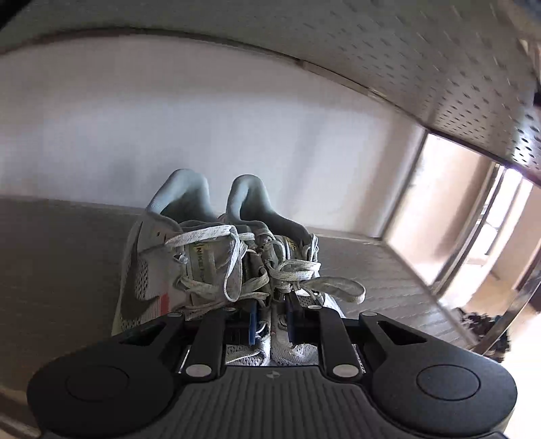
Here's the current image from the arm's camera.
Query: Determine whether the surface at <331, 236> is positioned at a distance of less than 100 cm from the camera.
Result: Yes
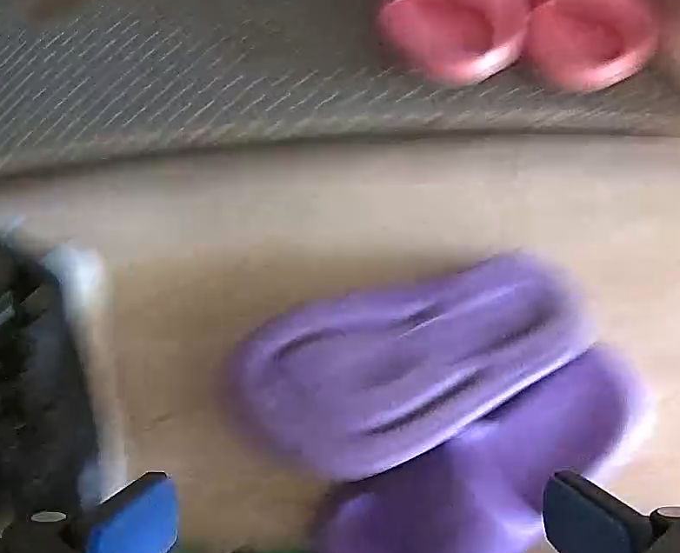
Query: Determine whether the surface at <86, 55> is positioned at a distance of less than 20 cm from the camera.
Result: No
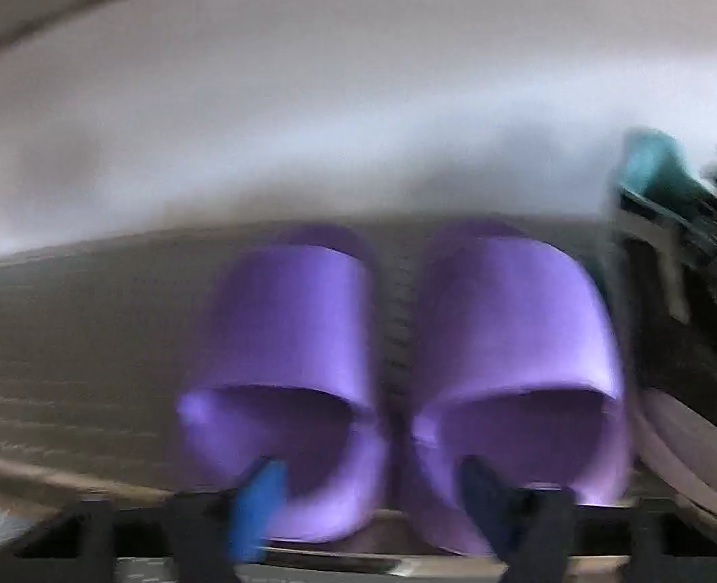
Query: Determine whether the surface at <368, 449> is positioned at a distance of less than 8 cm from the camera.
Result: No
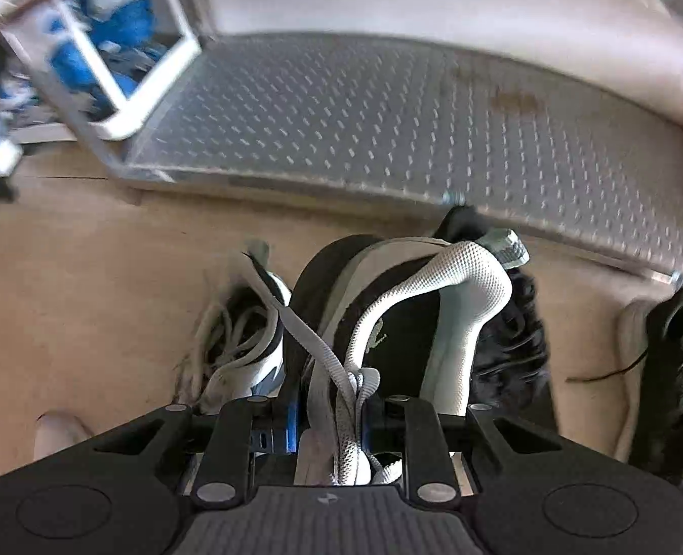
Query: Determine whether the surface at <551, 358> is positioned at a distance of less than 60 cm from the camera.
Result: Yes
